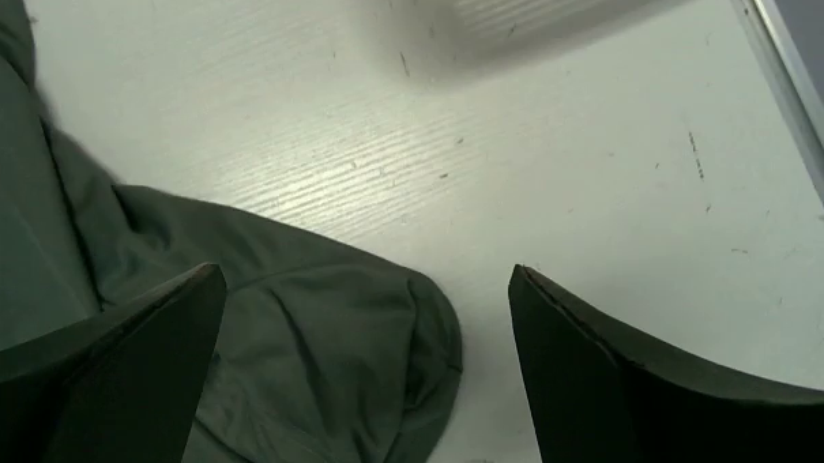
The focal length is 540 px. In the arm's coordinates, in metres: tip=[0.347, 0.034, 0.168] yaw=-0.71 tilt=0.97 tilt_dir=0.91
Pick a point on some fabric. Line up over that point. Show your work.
Fabric: pixel (331, 383)
Spot straight below the gripper: (394, 272)
Gap right in the image ≈ -0.034 m
Gap up in the image ≈ -0.061 m
Image right, in the arm's axes = (cos(yaw), sin(yaw)) = (cos(-0.71), sin(-0.71)) = (0.758, -0.652)
Image up, in the arm's axes = (-sin(yaw), cos(yaw)) = (0.652, 0.758)
Move = gap right × image right + gap up × image up = -0.034 × (0.758, -0.652) + (-0.061) × (0.652, 0.758) = (-0.066, -0.024) m
Goal = tip + move = (0.347, 0.034) + (-0.066, -0.024) = (0.281, 0.010) m
Distance to move = √((-0.066)² + (-0.024)²) = 0.070 m
Lined up before the move (within 0.02 m)? 0.070 ≥ 0.02, so no
